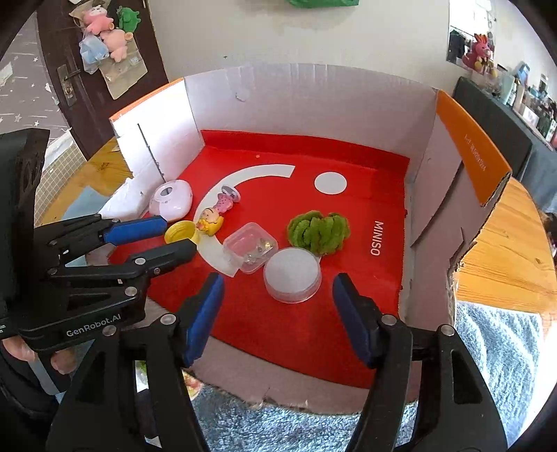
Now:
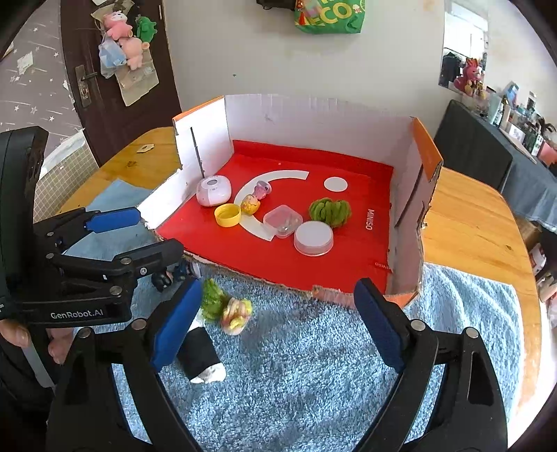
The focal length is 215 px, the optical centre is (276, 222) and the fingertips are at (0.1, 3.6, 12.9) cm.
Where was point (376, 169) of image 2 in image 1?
[386, 160]
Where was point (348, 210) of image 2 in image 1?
[344, 230]
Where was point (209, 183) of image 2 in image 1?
[163, 192]
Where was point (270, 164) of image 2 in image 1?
[247, 158]
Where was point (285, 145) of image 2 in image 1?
[266, 132]
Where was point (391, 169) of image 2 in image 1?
[406, 160]
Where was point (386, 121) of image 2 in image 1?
[397, 93]
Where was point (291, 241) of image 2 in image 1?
[261, 278]
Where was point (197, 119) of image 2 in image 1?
[147, 111]
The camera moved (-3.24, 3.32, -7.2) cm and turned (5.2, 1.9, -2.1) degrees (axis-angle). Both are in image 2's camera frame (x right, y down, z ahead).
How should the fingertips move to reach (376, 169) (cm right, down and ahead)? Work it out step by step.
In image 1: (386, 160)
Lens distortion: large, but it mostly cancels out here
Corrected for the turn = (386, 160) rotated by (-5.2, -1.9, 2.1) degrees = (377, 185)
Parallax in y = 185 - 169 = 16 px
Pixels from centre = 185 - 222 = -37 px
Depth = (focal length * move down - pixels from centre * move ahead) / parallax = (215 * 3.32 - (-37) * (-7.2)) / 16 = (713.8 - 266.4) / 16 = 447.4 / 16 = 28.0 cm
Right of the camera: about 14.4 cm
Down from the camera: about -7.6 cm
Offset = (right, down, depth) - fingertips = (14.4, -7.6, 28.0) - (0.1, 3.6, 12.9) = (14.3, -11.2, 15.1) cm
Between the fingers? no
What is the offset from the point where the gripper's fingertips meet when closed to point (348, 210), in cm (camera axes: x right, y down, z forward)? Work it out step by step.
In image 1: (344, 230)
Lens distortion: small
Corrected for the turn = (344, 230) rotated by (-5.2, -1.9, 2.1) degrees = (336, 252)
Parallax in y = 252 - 210 = 42 px
Pixels from centre = 252 - 222 = 30 px
Depth = (focal length * move down - pixels from centre * move ahead) / parallax = (215 * 3.32 - 30 * (-7.2)) / 42 = (713.8 - (-216)) / 42 = 929.8 / 42 = 22.1 cm
Right of the camera: about 7.6 cm
Down from the camera: about -1.2 cm
Offset = (right, down, depth) - fingertips = (7.6, -1.2, 22.1) - (0.1, 3.6, 12.9) = (7.5, -4.8, 9.2) cm
Between the fingers? no
